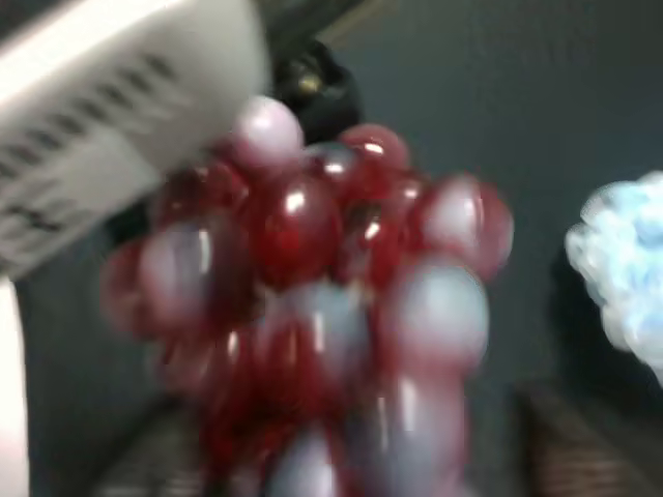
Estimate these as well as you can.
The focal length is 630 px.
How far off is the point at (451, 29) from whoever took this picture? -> 499 millimetres
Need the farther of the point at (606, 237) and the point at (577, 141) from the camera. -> the point at (577, 141)
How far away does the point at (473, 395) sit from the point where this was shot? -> 442 millimetres
